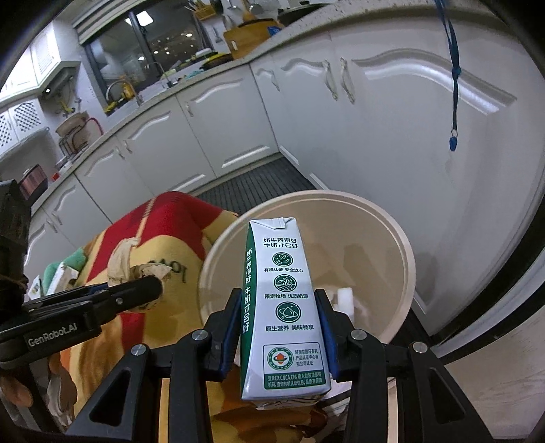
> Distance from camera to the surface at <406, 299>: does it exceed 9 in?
no
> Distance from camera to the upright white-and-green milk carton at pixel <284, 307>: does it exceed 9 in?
no
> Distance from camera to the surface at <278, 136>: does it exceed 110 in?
no
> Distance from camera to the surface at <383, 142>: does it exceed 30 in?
no
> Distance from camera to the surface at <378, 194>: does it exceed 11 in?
yes
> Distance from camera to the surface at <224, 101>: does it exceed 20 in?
yes
